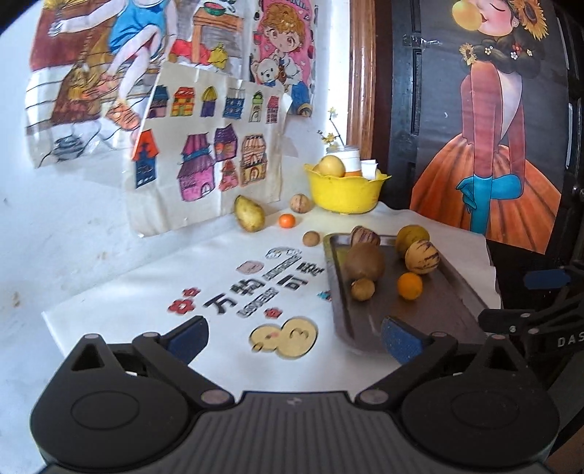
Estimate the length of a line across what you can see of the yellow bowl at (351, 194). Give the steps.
Actual span: about 16.5 cm
Opposite edges: (309, 187), (379, 193)
Apparent span = sqrt((379 - 309)^2 + (193 - 187)^2) = 70 px
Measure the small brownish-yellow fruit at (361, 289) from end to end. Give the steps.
Actual span: about 2.9 cm
Opposite edges: (350, 289), (375, 289)
Apparent span = 375 - 350 = 25 px
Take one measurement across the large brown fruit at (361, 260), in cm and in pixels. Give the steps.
Actual span: about 5.2 cm
Opposite edges: (345, 259), (385, 262)
Apparent span = sqrt((385 - 345)^2 + (262 - 259)^2) = 40 px
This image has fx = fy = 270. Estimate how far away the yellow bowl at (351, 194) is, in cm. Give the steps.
Distance = focal length * actual span / apparent span = 270 * 16.5 / 70 = 63.6 cm
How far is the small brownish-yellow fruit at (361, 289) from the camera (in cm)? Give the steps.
Distance = focal length * actual span / apparent span = 270 * 2.9 / 25 = 31.3 cm
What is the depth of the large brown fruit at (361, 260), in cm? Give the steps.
Distance = focal length * actual span / apparent span = 270 * 5.2 / 40 = 35.1 cm
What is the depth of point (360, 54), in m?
0.58
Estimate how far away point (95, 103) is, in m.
0.23
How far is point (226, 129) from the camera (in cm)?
42.9
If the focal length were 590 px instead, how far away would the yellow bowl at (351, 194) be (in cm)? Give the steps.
Distance = focal length * actual span / apparent span = 590 * 16.5 / 70 = 139.1 cm
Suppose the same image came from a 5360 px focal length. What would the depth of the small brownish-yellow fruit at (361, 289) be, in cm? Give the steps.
Distance = focal length * actual span / apparent span = 5360 * 2.9 / 25 = 621.8 cm
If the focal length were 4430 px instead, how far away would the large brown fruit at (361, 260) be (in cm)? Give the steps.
Distance = focal length * actual span / apparent span = 4430 * 5.2 / 40 = 575.9 cm
